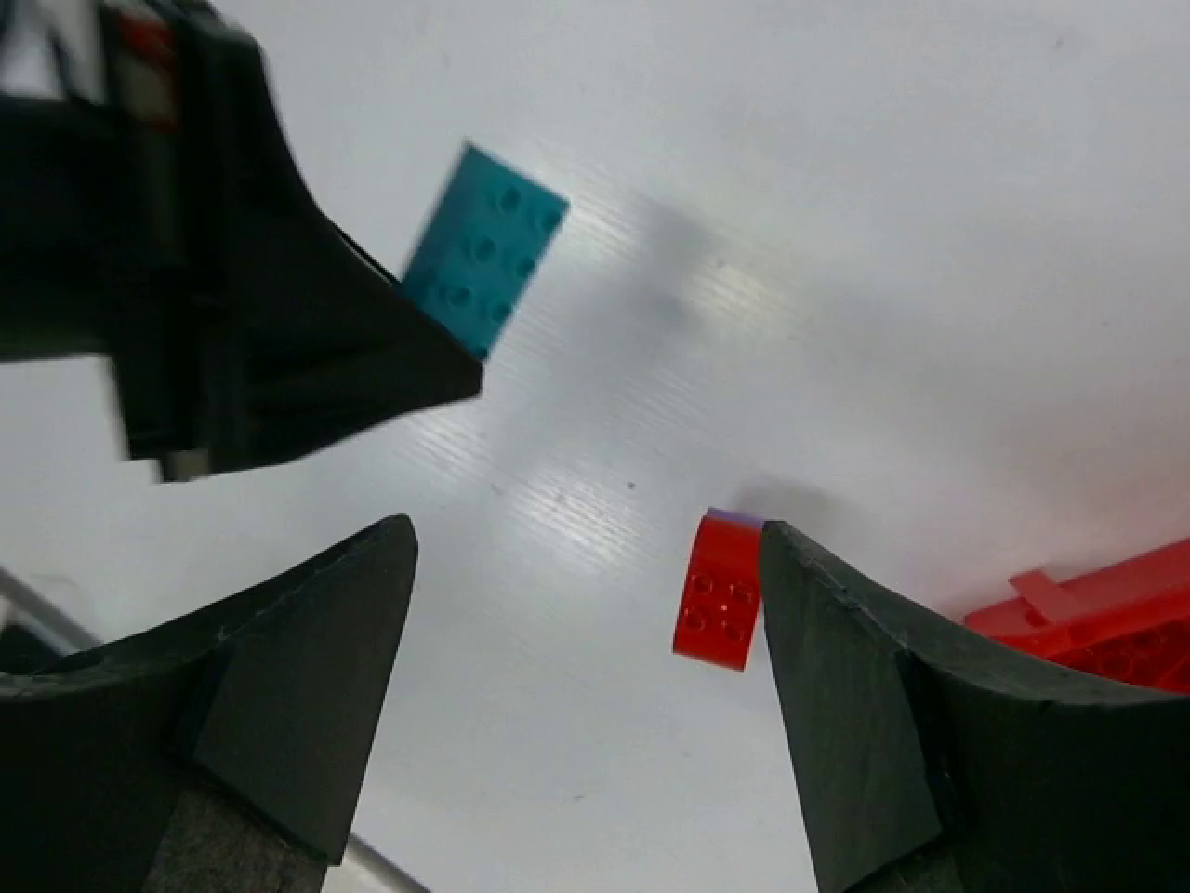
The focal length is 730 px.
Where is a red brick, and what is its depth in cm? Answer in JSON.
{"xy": [718, 590], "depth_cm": 29.1}
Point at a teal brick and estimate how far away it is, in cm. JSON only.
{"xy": [484, 248], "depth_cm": 20.8}
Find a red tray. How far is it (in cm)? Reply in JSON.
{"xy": [1097, 614], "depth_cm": 27.7}
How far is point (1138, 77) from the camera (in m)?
0.300
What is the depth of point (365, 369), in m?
0.194
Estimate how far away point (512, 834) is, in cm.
41.1
